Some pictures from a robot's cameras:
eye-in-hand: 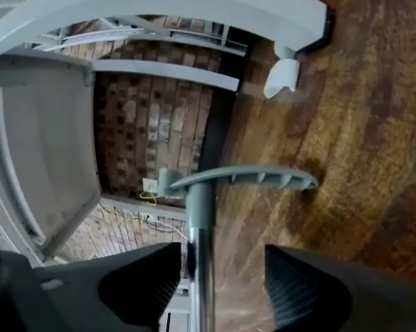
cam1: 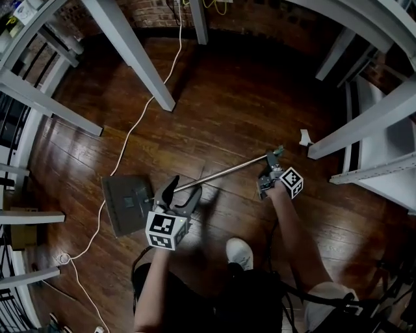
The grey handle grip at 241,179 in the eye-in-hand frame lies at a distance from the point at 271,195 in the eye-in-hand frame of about 10 centimetres.
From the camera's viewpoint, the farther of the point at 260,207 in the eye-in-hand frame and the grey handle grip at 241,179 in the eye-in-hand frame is the point at 260,207 in the eye-in-hand frame.
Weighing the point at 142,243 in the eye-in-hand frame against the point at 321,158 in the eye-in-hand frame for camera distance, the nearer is the point at 321,158 in the eye-in-hand frame.
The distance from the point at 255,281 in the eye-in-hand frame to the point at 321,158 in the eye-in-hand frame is 18 centimetres.
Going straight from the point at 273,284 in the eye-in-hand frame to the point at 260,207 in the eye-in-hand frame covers 14 centimetres.
